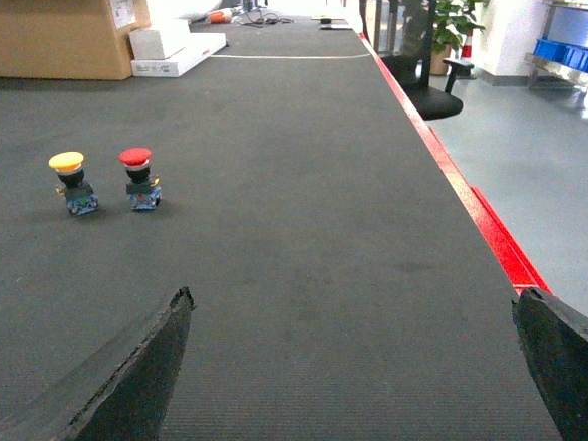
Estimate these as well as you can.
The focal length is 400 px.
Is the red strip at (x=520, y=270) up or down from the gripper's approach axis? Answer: down
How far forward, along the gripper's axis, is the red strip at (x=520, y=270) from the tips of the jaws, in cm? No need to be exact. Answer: 28 centimetres
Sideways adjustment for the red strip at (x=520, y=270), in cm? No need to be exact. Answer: 21 centimetres right
